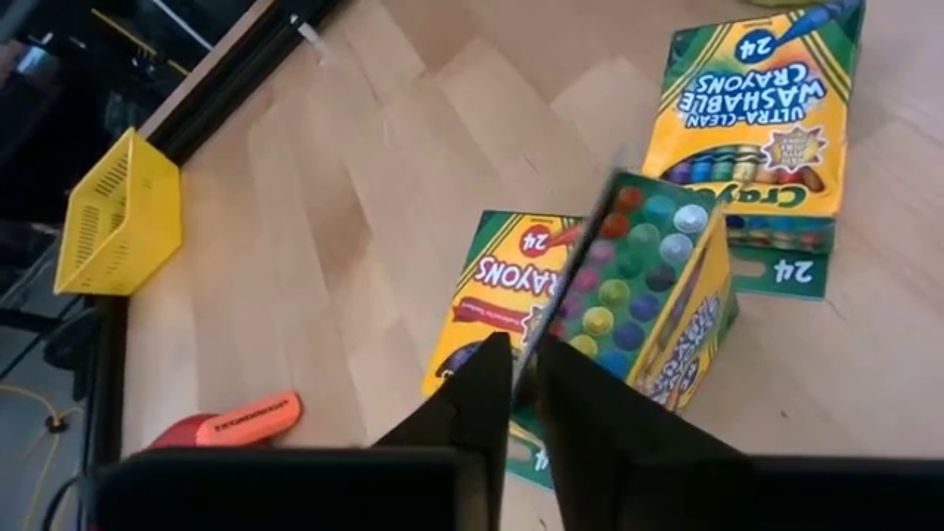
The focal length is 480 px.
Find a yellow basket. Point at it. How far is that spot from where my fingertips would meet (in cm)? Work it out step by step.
Where the fingertips would meet: at (520, 354), depth ≈ 11.0 cm
Yellow basket: at (123, 233), depth ≈ 42.2 cm
Forward = object depth − fingertip depth = 42.2 − 11.0 = 31.2 cm
Right of the fingertips ≈ -32.6 cm
Down from the fingertips ≈ -5.2 cm
Total distance = √(forward² + right² + down²) = √(31.2² + (-32.6)² + (-5.2)²) = 45.4 cm
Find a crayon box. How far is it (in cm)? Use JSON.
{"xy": [748, 133], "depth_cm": 19.0}
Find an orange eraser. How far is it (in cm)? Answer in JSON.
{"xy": [254, 422], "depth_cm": 28.3}
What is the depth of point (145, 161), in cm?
47.9
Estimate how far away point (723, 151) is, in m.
0.192
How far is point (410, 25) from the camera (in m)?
0.395
